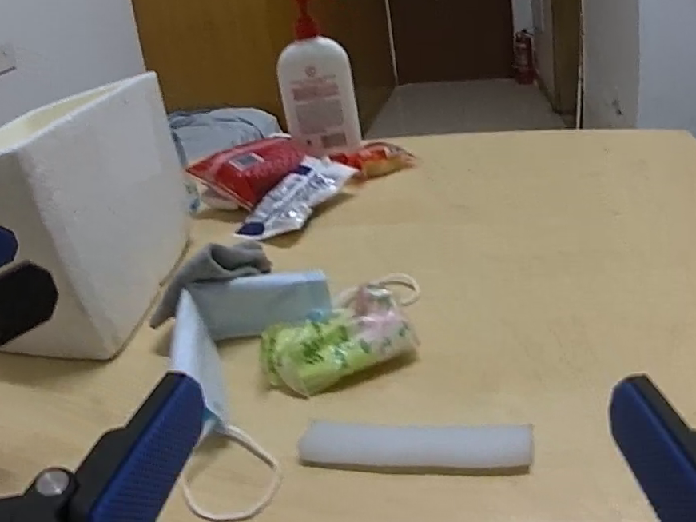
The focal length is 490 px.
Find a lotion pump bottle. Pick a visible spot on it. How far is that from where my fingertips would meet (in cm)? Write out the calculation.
Where the fingertips would meet: at (410, 372), depth ≈ 12.9 cm
Lotion pump bottle: at (319, 93), depth ≈ 51.0 cm
Ahead = object depth − fingertip depth = 51.0 − 12.9 = 38.1 cm
Right of the fingertips ≈ -9.5 cm
Down from the fingertips ≈ -19.2 cm
Straight-line distance = √(ahead² + right² + down²) = √(38.1² + (-9.5)² + (-19.2)²) = 43.7 cm
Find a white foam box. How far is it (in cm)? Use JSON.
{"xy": [69, 213], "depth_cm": 25.4}
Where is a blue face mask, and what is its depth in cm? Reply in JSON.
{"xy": [253, 304], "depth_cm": 29.1}
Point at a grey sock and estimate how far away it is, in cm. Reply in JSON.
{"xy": [221, 264], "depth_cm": 28.4}
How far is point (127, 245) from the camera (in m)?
0.318
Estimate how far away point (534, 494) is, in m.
0.187
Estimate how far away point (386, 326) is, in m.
0.263
